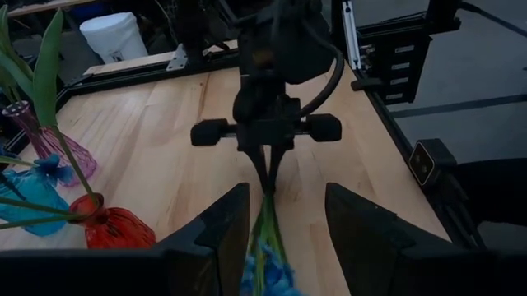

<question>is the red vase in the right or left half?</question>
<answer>left</answer>
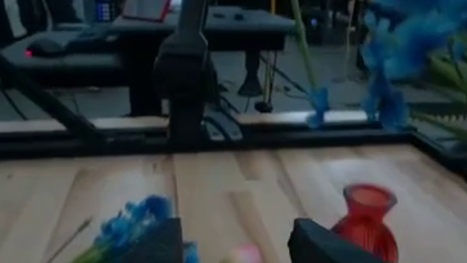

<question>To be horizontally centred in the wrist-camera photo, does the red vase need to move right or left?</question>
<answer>left</answer>
